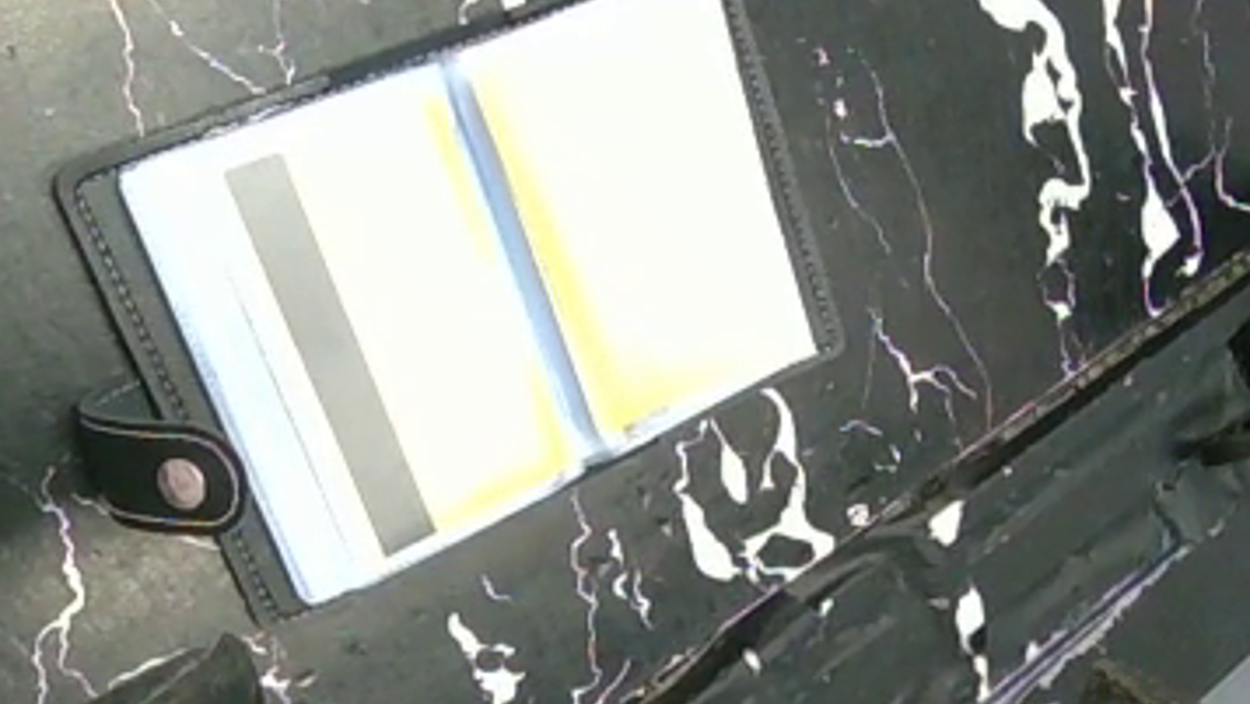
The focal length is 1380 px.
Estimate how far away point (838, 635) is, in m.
0.379
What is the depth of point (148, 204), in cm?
26.3
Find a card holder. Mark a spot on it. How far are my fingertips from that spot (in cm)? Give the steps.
Where the fingertips would meet: pixel (658, 671), depth ~ 14.9 cm
Card holder: pixel (414, 285), depth ~ 28.9 cm
Ahead = object depth - fingertip depth = 28.9 - 14.9 = 14.0 cm
Right of the fingertips ~ -5.3 cm
Down from the fingertips ~ -6.3 cm
Straight-line distance = sqrt(ahead**2 + right**2 + down**2) = sqrt(14.0**2 + (-5.3)**2 + (-6.3)**2) = 16.2 cm
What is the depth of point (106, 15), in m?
0.259
